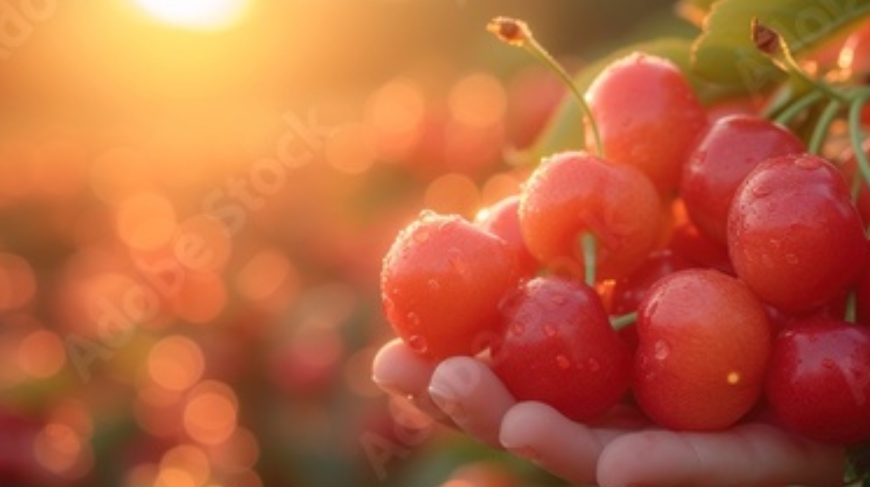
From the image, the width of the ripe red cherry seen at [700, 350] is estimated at 2.5 centimetres.
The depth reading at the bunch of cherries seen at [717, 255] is 30.2 centimetres.
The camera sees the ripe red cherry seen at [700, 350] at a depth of 27.2 centimetres.
